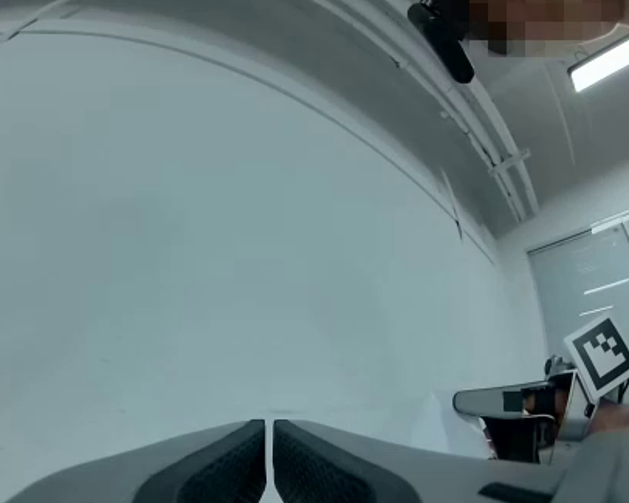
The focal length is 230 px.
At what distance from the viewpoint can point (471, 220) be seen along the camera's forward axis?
6.410 ft

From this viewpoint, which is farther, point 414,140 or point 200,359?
point 414,140

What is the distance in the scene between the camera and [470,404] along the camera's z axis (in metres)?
0.20

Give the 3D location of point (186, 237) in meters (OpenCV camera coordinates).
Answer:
(-0.247, -0.036, 0.420)

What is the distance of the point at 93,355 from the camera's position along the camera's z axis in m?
0.23

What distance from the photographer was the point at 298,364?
45.1 centimetres

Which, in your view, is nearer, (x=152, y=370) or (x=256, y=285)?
(x=152, y=370)

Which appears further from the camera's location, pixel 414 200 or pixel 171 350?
pixel 414 200

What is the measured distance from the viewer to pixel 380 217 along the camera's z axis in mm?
891

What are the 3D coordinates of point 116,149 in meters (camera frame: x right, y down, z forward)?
(-0.414, -0.255, 0.401)

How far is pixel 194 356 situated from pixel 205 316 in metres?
0.08

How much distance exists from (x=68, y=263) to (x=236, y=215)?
351 millimetres

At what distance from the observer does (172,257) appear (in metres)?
0.39

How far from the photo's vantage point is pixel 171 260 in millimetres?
383

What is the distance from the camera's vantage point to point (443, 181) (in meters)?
1.84

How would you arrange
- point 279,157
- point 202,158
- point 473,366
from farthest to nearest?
point 473,366
point 279,157
point 202,158

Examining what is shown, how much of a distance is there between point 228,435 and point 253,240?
18.35 inches

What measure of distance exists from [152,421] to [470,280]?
160.9 centimetres

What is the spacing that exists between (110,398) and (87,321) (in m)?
0.13

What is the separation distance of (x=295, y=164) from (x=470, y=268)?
1.29 meters

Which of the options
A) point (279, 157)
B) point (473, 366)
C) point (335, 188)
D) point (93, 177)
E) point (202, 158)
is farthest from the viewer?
point (473, 366)

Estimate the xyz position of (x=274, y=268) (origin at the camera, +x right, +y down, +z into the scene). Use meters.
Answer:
(-0.087, 0.037, 0.516)

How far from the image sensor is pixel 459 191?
81.60 inches
